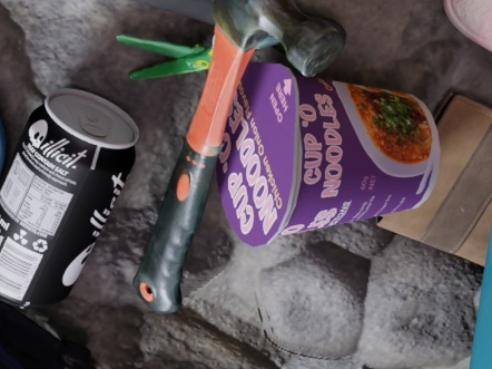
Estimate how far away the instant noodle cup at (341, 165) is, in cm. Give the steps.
Edges: (220, 157), (439, 157)
True size ≈ 14.9 cm
Size in the image = 439 - 220 = 219 px
Focal length ≈ 1020 px
Distance from the camera = focal length × true size / size in the image = 1020 × 14.9 / 219 = 69.4 cm
